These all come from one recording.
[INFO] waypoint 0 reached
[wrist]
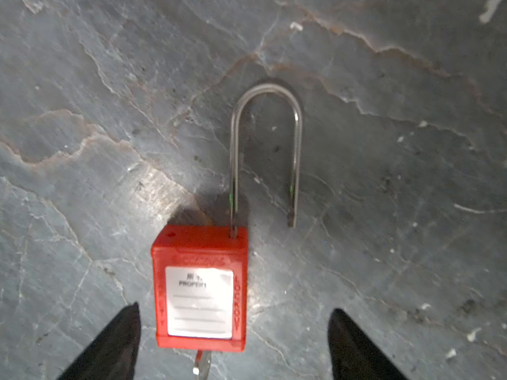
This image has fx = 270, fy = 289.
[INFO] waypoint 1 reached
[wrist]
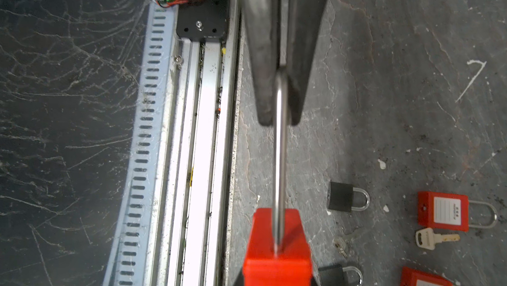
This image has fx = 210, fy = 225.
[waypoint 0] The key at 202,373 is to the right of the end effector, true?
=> Nope
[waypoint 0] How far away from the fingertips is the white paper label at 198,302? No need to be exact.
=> 0.02 m
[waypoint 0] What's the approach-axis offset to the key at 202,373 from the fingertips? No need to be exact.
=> 0.02 m
